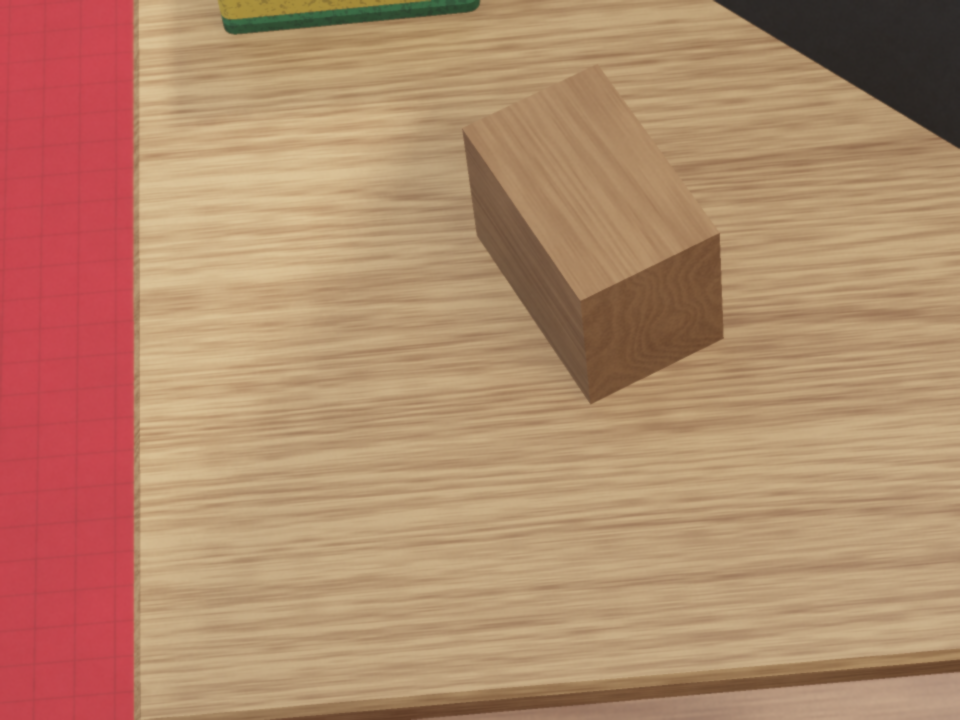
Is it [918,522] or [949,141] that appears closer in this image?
[918,522]

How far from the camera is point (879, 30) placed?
0.942m

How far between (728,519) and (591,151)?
0.329 feet

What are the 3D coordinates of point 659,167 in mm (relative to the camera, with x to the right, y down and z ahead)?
(46, -49, 901)

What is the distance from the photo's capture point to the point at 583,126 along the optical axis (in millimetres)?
910

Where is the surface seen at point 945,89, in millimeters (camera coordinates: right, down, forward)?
(124, -72, 940)

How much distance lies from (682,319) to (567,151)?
2.07 inches

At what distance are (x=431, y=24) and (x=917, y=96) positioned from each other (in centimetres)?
14.0

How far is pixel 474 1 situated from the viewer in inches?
39.04

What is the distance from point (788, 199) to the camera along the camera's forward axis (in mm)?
951

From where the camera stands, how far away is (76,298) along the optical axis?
1.820m

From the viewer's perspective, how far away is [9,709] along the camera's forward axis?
1.690 metres

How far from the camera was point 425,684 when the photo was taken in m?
0.878

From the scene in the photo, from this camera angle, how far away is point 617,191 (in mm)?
898

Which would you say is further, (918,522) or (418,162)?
(418,162)

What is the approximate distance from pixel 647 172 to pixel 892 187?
0.085 m
